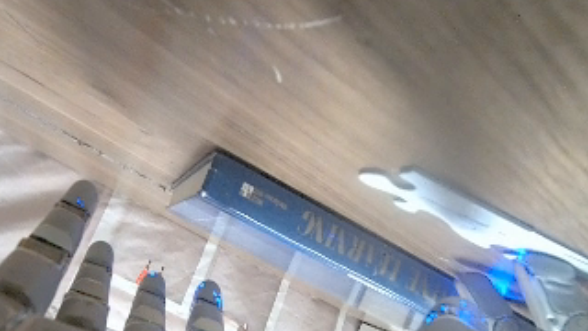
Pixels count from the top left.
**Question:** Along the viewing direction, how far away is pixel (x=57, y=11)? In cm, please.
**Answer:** 13.8 cm

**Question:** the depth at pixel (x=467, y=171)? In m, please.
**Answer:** 0.133 m

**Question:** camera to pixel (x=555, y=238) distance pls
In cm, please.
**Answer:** 15.2 cm

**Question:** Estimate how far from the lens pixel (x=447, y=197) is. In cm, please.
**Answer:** 15.2 cm

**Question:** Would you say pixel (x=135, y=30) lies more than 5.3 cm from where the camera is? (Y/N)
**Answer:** Y

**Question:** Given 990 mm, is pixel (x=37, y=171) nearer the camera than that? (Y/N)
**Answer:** Y

